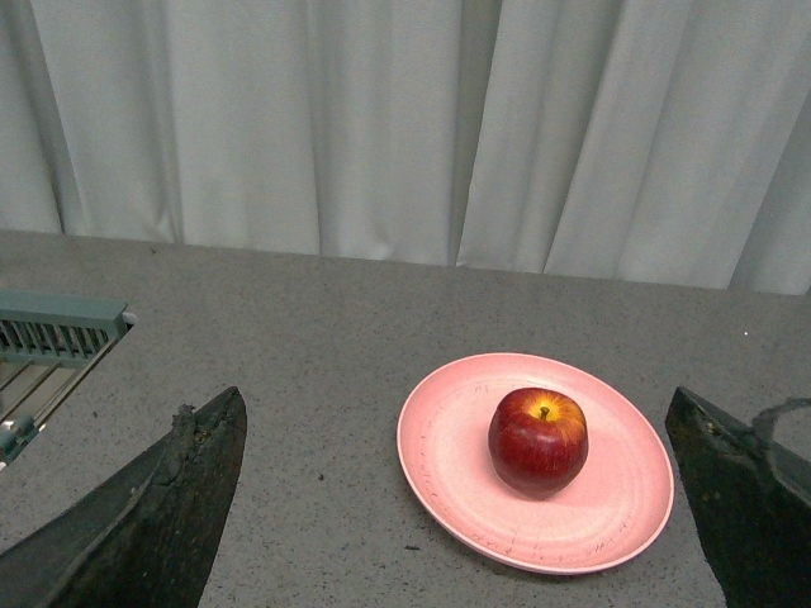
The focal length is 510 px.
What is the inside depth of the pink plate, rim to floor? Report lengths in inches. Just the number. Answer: 1
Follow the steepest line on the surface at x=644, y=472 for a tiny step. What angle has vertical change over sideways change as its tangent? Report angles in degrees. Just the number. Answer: 36
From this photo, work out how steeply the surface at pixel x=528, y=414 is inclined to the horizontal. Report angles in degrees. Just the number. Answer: 8
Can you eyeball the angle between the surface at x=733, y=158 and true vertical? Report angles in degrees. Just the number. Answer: 2
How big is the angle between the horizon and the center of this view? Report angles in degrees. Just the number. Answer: 32
